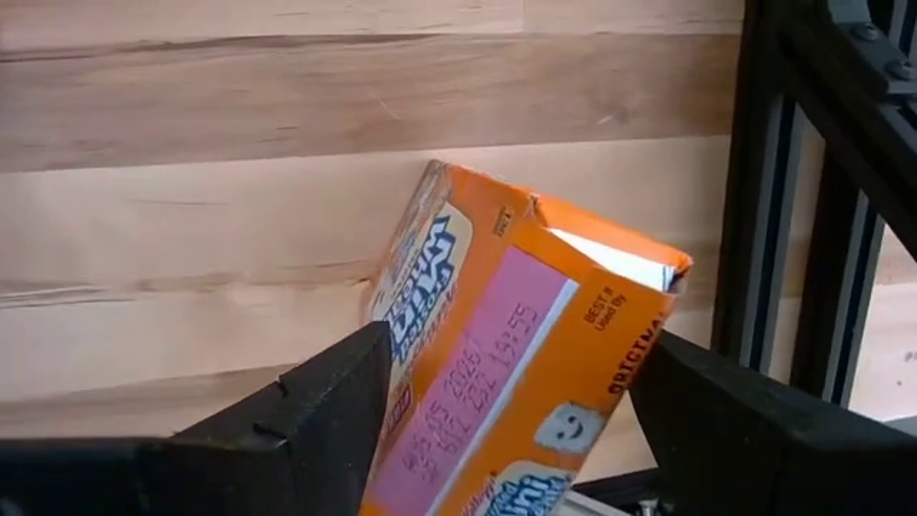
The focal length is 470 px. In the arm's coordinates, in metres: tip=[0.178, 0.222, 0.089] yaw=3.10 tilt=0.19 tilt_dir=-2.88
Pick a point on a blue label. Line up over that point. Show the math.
Blue label: at (526, 496)
Going straight down, the gripper lands at: (511, 337)
Gap right in the picture ≈ -0.003 m
Gap up in the picture ≈ -0.021 m
Picture right, in the arm's axes = (cos(yaw), sin(yaw)) = (cos(3.10), sin(3.10)) = (-0.999, 0.042)
Picture up, in the arm's axes = (-sin(yaw), cos(yaw)) = (-0.042, -0.999)
Move = gap right · picture right + gap up · picture up = -0.003 · (-0.999, 0.042) + (-0.021) · (-0.042, -0.999) = (0.004, 0.021) m
Goal = tip + move = (0.178, 0.222) + (0.004, 0.021) = (0.182, 0.243) m
Distance to move = √(0.004² + 0.021²) = 0.021 m
Lined up already (within 0.02 m)? 0.021 ≥ 0.02, so no
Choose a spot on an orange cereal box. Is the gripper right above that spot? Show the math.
Orange cereal box: at (523, 291)
Going straight down, the gripper lands at: (511, 337)
Gap right in the picture ≈ -0.003 m
Gap up in the picture ≈ 0.019 m
Picture right, in the arm's axes = (cos(yaw), sin(yaw)) = (cos(3.10), sin(3.10)) = (-0.999, 0.042)
Picture up, in the arm's axes = (-sin(yaw), cos(yaw)) = (-0.042, -0.999)
Move = gap right · picture right + gap up · picture up = -0.003 · (-0.999, 0.042) + 0.019 · (-0.042, -0.999) = (0.002, -0.019) m
Goal = tip + move = (0.178, 0.222) + (0.002, -0.019) = (0.180, 0.203) m
Distance to move = √(0.002² + (-0.019)²) = 0.019 m
Lined up (within 0.02 m)? 0.019 < 0.02, so yes
